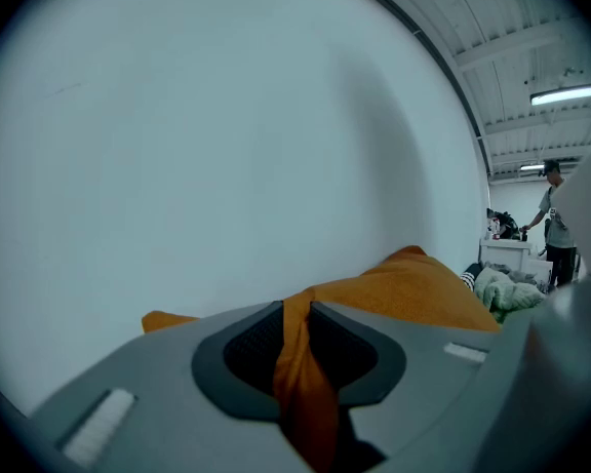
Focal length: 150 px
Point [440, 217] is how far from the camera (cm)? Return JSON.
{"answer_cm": 34}
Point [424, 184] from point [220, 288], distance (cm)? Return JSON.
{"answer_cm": 43}
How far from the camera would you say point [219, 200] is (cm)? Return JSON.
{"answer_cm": 13}
